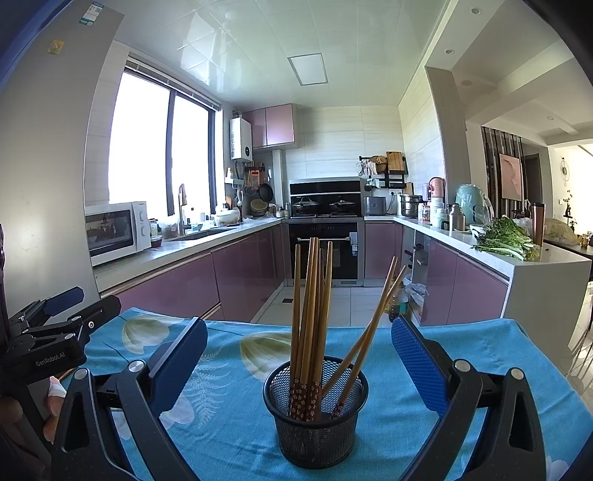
Query: Is the spot at pixel [280, 234] nearer the camera than the spot at pixel [426, 92], or is it the reverse? Answer in JSON.
Result: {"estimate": "spot at pixel [426, 92]"}
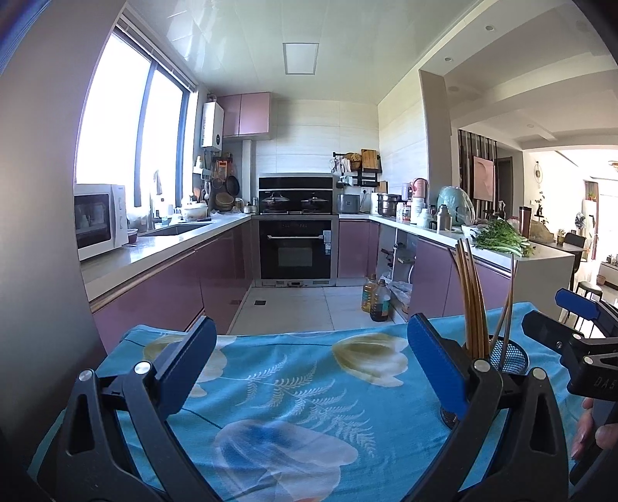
Query: Is the tiled kitchen floor at [293, 304] nearer the camera than the cloth at [293, 386], or is it the reverse? Answer in JSON.
Result: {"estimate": "cloth"}
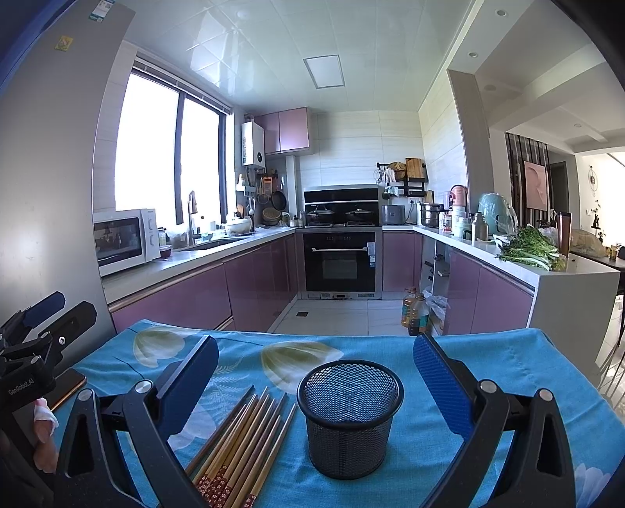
Query: Is the spot at pixel [305, 127] nearer the camera than the chopsticks at [246, 438], or is it the reverse? Answer in JSON.
Result: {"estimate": "chopsticks at [246, 438]"}
